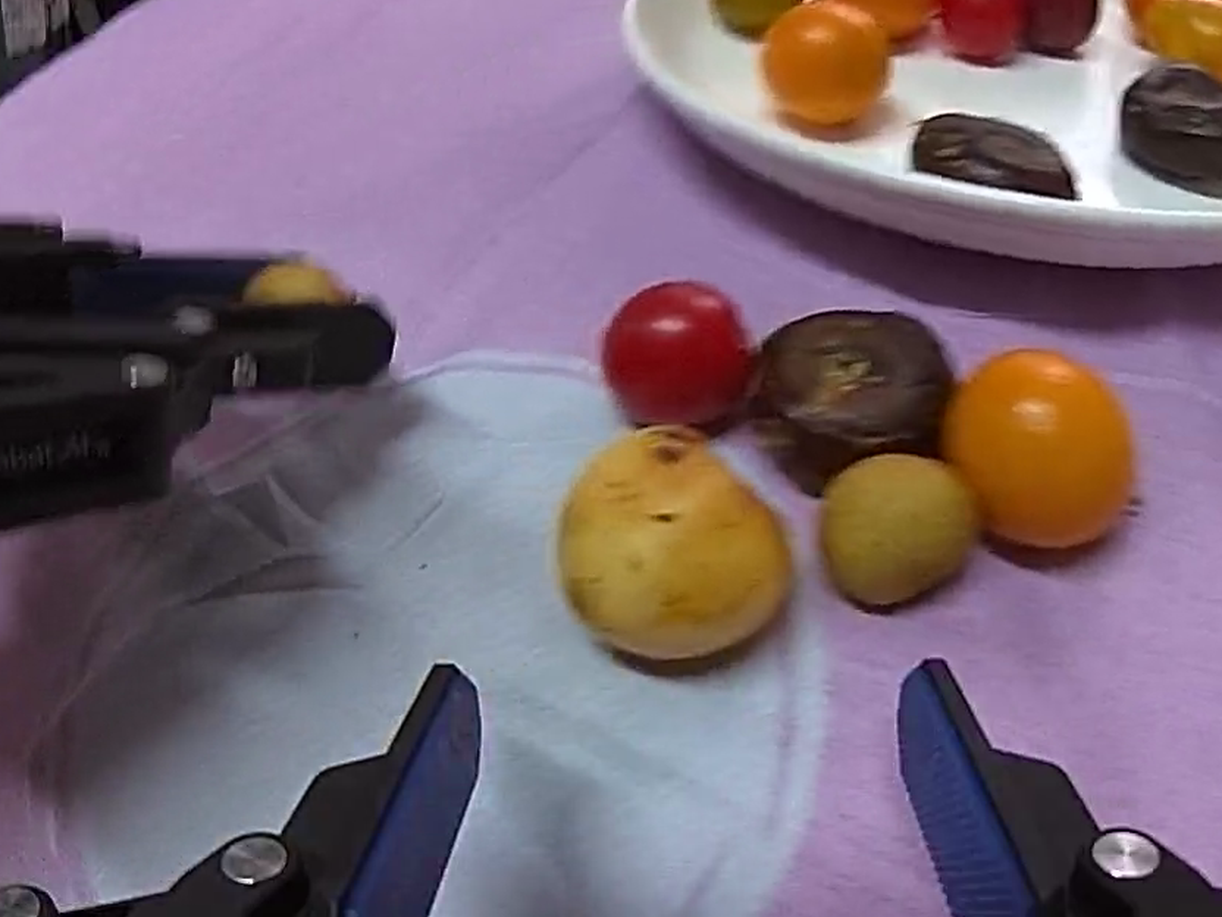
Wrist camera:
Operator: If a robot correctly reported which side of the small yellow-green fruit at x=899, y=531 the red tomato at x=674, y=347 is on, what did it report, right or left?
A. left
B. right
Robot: A.
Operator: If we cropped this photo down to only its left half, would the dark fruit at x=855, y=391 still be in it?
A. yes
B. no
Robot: B.
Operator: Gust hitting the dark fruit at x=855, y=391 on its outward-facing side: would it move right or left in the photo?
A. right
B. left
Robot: B.
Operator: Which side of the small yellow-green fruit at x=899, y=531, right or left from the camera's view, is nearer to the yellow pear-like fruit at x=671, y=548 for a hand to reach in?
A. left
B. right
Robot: A.
